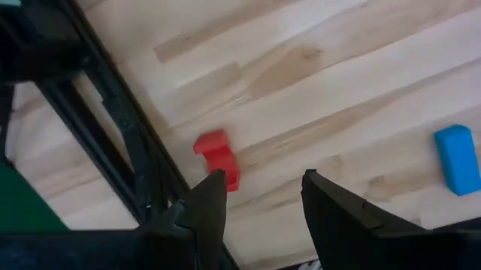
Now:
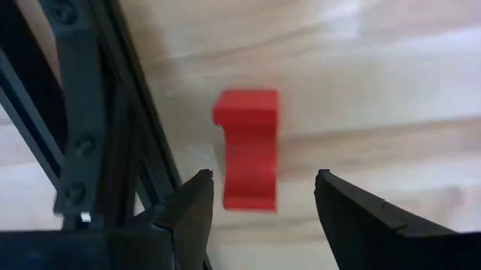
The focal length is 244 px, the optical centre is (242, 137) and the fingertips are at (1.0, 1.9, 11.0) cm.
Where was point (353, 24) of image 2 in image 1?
[246, 92]
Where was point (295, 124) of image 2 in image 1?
[238, 143]
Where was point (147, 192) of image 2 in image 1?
[173, 195]
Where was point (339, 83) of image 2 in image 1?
[251, 119]
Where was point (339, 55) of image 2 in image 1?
[246, 107]
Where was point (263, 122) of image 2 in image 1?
[222, 146]
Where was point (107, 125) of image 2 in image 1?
[149, 164]
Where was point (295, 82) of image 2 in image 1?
[231, 123]
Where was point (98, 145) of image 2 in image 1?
[147, 173]
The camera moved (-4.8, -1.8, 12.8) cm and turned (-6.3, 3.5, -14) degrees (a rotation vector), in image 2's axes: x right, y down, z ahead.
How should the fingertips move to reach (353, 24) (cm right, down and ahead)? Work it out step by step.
In image 1: (246, 92)
Lens distortion: small
With the camera's turn undone = (246, 92) rotated by (6.3, -3.5, 14) degrees = (246, 64)
Disparity in x = 246 - 353 = -107 px
Pixels from centre = 246 - 242 = 4 px
Depth = (focal length * move right - pixels from centre * move ahead) / disparity = (244 * (-4.8) - 4 * 12.8) / (-107) = (-1171.2 - 51.2) / (-107) = -1222.4 / (-107) = 11.4 cm
Right of the camera = (x - centre x) * depth / focal length = (353 - 242) * 11.4 / 244 = 5.2 cm
Down from the camera = (y - centre y) * depth / focal length = (24 - 137) * 11.4 / 244 = -5.3 cm
Offset = (right, down, depth) - fingertips = (5.2, -5.3, 11.4) - (1.0, 1.9, 11.0) = (4.2, -7.2, 0.4) cm
Between the fingers? no
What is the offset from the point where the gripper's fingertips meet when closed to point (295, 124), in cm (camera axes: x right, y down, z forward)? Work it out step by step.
In image 1: (238, 143)
Lens distortion: small
With the camera's turn undone = (238, 143) rotated by (6.3, -3.5, 14) degrees = (225, 113)
Disparity in x = 225 - 295 = -70 px
Pixels from centre = 225 - 242 = -17 px
Depth = (focal length * move right - pixels from centre * move ahead) / disparity = (244 * (-4.8) - (-17) * 12.8) / (-70) = (-1171.2 - (-217.6)) / (-70) = -953.6 / (-70) = 13.6 cm
Right of the camera = (x - centre x) * depth / focal length = (295 - 242) * 13.6 / 244 = 3.0 cm
Down from the camera = (y - centre y) * depth / focal length = (124 - 137) * 13.6 / 244 = -0.7 cm
Offset = (right, down, depth) - fingertips = (3.0, -0.7, 13.6) - (1.0, 1.9, 11.0) = (2.0, -2.6, 2.6) cm
Between the fingers? no
